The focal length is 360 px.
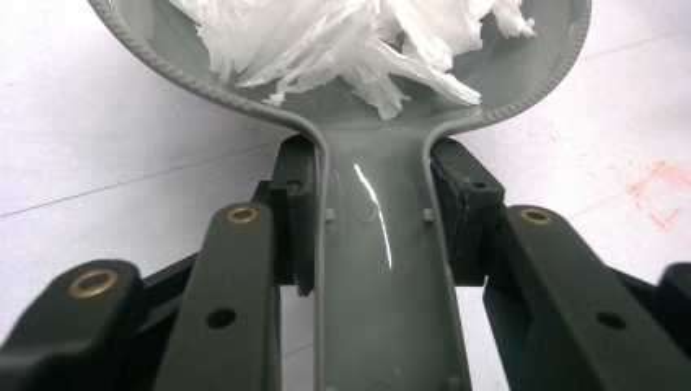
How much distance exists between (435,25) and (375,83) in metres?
0.03

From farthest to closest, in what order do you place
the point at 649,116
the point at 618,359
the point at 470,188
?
the point at 649,116, the point at 470,188, the point at 618,359

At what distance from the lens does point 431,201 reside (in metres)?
0.08

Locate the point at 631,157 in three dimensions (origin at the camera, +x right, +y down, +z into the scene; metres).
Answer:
(0.168, -0.023, 0.206)

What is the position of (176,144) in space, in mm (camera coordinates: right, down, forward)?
(-78, -24, 163)

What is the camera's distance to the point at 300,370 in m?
0.13

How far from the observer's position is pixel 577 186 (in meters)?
0.19

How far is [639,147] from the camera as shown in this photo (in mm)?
211

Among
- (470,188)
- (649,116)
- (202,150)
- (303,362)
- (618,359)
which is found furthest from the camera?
(649,116)

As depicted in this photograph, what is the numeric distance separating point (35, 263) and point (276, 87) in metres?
0.11

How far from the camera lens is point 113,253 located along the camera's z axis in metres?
0.14

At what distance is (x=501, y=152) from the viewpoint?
0.19 m

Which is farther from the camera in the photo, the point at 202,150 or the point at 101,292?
the point at 202,150

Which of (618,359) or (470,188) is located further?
(470,188)

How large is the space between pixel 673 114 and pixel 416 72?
22.8 centimetres

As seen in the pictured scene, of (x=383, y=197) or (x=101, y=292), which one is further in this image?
(x=383, y=197)

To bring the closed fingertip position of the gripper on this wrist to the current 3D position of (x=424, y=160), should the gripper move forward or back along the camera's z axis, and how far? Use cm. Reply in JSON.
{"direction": "back", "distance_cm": 1.9}

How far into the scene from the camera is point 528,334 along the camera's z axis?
62mm

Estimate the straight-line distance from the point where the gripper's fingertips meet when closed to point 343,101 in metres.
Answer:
0.03

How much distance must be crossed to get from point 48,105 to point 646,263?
29.6 centimetres

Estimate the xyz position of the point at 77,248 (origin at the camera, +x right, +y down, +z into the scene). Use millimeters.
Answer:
(-104, 20, 136)

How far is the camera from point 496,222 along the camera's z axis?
0.257 ft

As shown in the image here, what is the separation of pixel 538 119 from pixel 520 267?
0.17m

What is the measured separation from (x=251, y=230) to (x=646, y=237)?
0.681ft

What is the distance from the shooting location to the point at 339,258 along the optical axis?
0.08 m

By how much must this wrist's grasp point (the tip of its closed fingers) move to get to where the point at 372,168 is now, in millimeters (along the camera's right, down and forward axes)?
(2, -2, -15)

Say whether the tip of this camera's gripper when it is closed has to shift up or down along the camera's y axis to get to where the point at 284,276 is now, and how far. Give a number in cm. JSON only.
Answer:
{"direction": "down", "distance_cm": 2.4}
